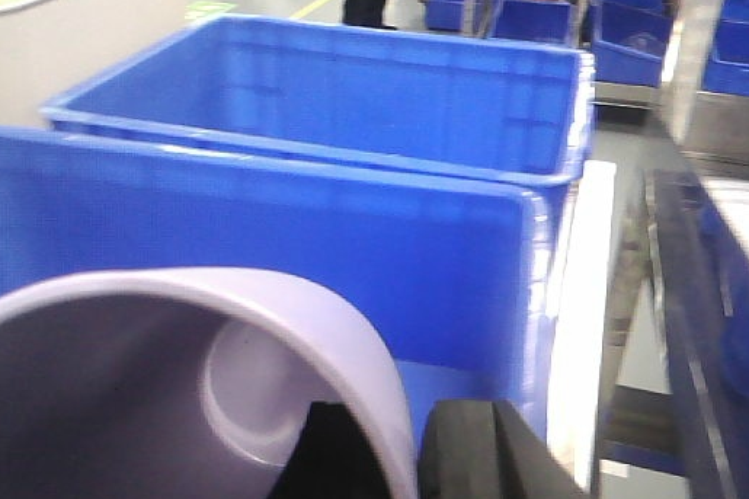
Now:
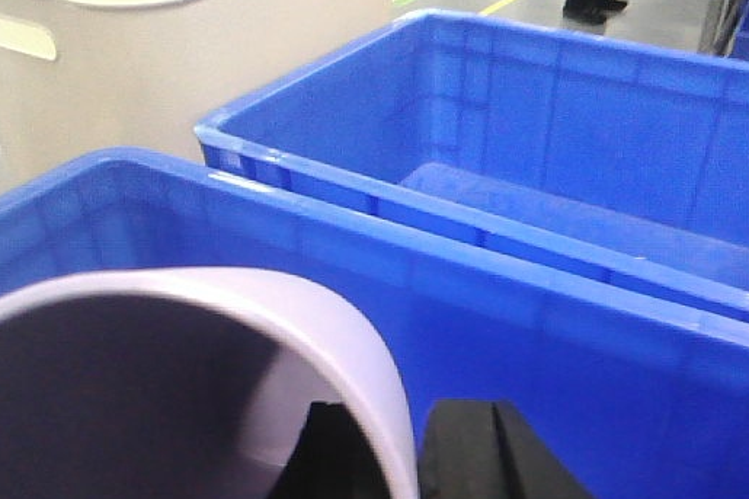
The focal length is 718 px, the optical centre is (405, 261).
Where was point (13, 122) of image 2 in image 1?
out of view
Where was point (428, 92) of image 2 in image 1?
[227, 82]
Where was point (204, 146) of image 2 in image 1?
[53, 122]
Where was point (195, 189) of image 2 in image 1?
[57, 151]
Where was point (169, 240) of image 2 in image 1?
[35, 198]
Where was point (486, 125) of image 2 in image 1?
[281, 106]
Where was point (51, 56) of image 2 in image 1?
out of view
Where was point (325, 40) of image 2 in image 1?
[134, 42]
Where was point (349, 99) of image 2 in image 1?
[164, 87]
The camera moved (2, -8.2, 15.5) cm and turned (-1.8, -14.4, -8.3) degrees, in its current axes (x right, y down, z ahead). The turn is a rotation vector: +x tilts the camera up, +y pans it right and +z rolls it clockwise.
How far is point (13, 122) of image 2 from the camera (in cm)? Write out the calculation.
In image 1: out of view, so can't triangulate
Depth ≈ 58.2 cm
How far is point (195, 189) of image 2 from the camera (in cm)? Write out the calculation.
In image 1: (57, 151)
Lens distortion: small
With the camera's turn undone = (57, 151) rotated by (1.8, 14.4, 8.3) degrees = (277, 104)
Shift in y = 104 − 189 = -85 px
Pixels from centre = 104 − 261 = -157 px
Depth = (focal length × move down − pixels from centre × move ahead) ÷ shift = (718 × (-8.2) − (-157) × 15.5) ÷ (-85) = (-5887.6 − (-2433.5)) ÷ (-85) = -3454.1 ÷ (-85) = 40.6 cm
